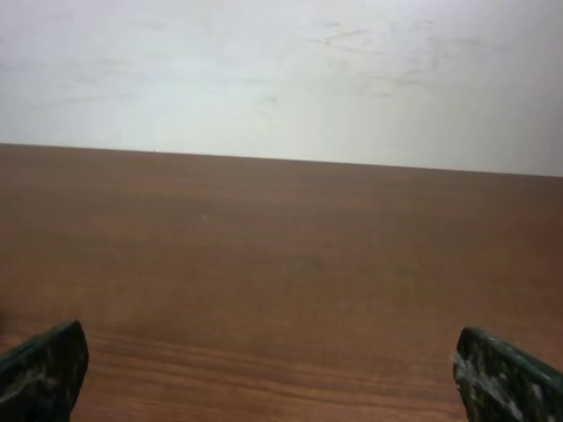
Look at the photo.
Operator: Camera-to-pixel <117, 347> range?
Robot: 29.7 centimetres
Operator: I'd like the distance from the camera to pixel <245, 134>.
Robot: 61.5 centimetres
Operator: What's the camera's distance to pixel <293, 189>?
Robot: 54.0 centimetres
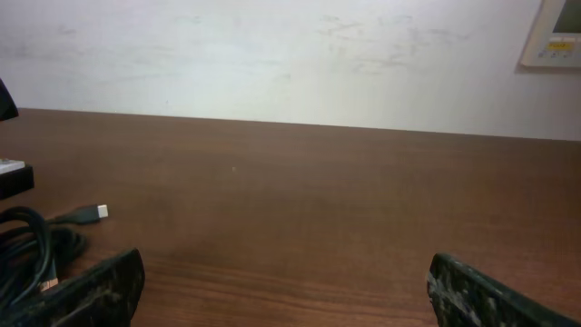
Operator: Camera-to-pixel <151, 265> range?
Robot: 30.3 centimetres
Operator: I'd like the distance from the camera to pixel <112, 305>.
Robot: 7.9 centimetres
Operator: What's the camera's distance to pixel <327, 201>?
Robot: 40.1 centimetres
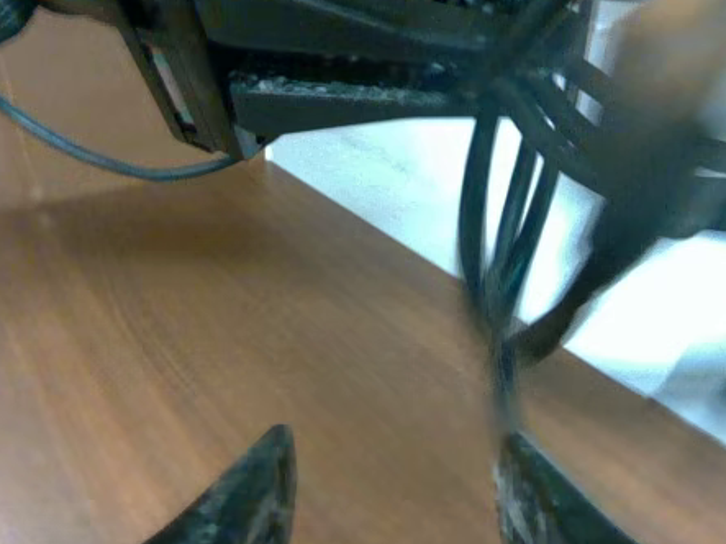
Operator: Camera-to-pixel <138, 438> range?
Robot: 51.6 centimetres
Operator: I'd like the distance from the camera to pixel <143, 418>.
Robot: 53.7 centimetres
Operator: What's the camera's distance to pixel <156, 228>?
Robot: 85.2 centimetres
